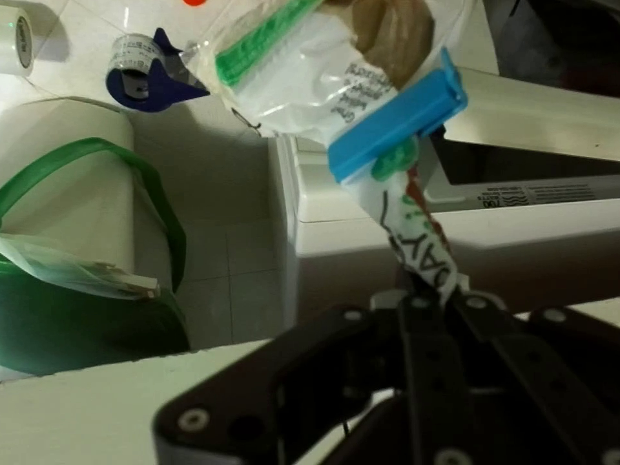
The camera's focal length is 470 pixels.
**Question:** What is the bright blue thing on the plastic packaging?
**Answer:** It is a bag clip.

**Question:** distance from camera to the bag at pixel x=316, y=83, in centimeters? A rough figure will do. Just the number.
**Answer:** 14

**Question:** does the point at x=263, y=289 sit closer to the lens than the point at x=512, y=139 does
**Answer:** No

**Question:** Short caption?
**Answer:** Gripper holding a clipped plastic wrapper

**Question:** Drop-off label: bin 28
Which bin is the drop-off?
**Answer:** The drop-off is bin 28.

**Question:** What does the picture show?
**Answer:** A black robotic gripper holds printed plastic packaging with a blue clip, above a cluttered area with white and green items.

